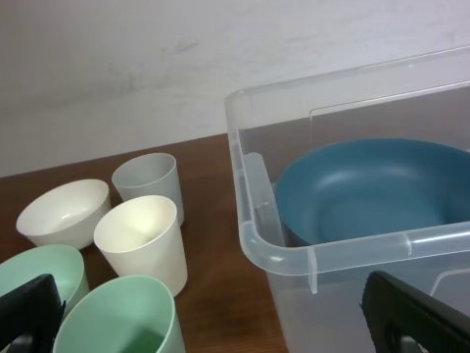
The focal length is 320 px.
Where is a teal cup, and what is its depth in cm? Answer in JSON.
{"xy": [121, 322], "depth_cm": 23.7}
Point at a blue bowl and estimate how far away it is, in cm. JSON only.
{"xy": [374, 186], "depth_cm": 35.5}
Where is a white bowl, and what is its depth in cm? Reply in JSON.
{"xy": [59, 220], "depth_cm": 44.9}
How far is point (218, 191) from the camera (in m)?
0.464
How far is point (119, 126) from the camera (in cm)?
63.9
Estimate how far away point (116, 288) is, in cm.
22.8
